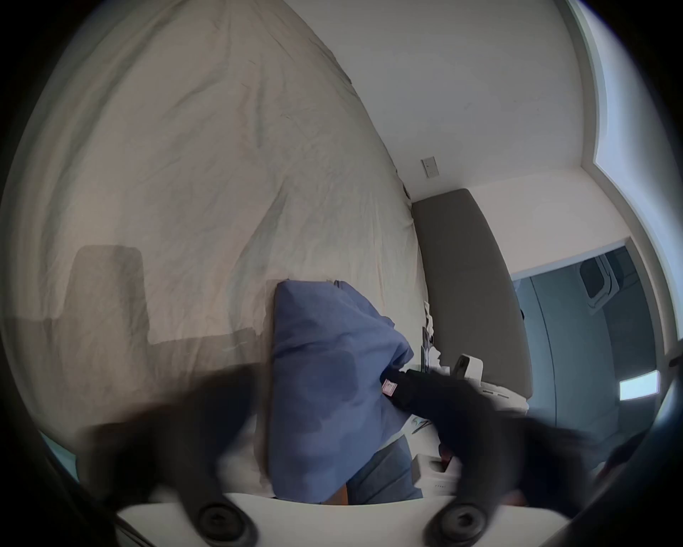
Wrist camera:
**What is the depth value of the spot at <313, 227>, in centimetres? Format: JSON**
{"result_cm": 22.2}

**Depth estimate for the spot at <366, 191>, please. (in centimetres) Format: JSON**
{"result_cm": 44.5}

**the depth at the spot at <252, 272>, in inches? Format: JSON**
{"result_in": 5.5}

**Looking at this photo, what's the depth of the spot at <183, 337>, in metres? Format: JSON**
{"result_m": 0.085}

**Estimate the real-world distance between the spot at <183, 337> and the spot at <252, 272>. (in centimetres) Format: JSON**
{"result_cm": 6.8}

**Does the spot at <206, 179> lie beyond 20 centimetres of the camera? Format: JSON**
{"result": false}

